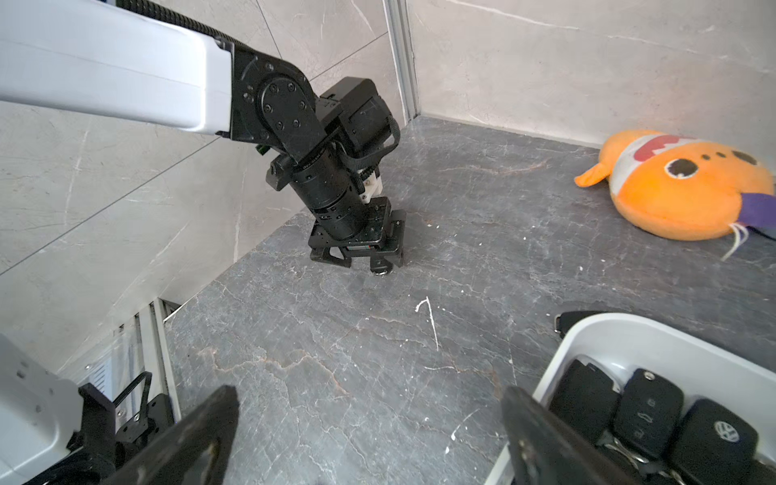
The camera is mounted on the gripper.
- Which side of the frame, left or right, is free of the orange plush?
- Left.
- Which side of the frame should the arm head for if it wants to touch the orange plush: right or left?
- Right.
- Viewing this photo on a small screen that starts at the top and scrolls down, which of the black car key at pixel <653, 399> or the orange plush comes into view first?
- The orange plush.
